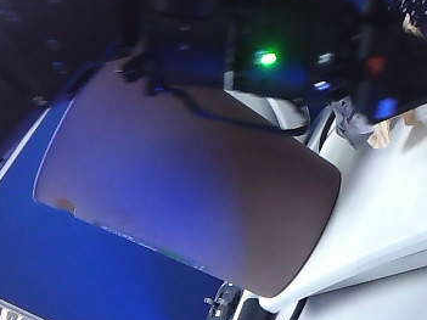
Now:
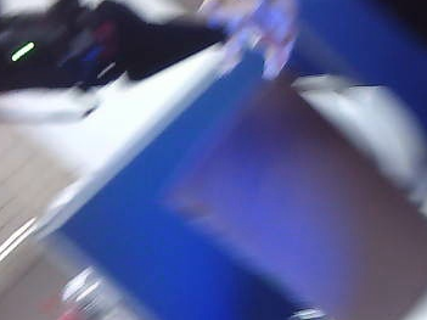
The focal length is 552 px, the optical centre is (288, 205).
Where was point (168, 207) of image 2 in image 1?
[63, 210]
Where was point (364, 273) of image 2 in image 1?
[255, 224]
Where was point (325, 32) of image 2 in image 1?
out of view
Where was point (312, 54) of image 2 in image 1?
hidden
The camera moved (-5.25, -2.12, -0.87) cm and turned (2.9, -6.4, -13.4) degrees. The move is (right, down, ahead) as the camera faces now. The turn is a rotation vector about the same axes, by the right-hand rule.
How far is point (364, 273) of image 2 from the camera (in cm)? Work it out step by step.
Same point in image 1: (255, 224)
Lens distortion: small
Corrected for the turn = (255, 224) rotated by (-2.9, 6.4, 13.4) degrees = (309, 251)
Shift in x = 309 − 364 = -55 px
Pixels from centre = 309 − 288 = 21 px
Depth = (focal length × move right − pixels from centre × move ahead) ÷ shift = (552 × (-5.25) − 21 × (-0.87)) ÷ (-55) = (-2898 − (-18.27)) ÷ (-55) = -2879.73 ÷ (-55) = 52.4 cm
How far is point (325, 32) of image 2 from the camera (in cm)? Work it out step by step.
Same point in image 1: out of view, so can't triangulate
Depth ≈ 101.0 cm
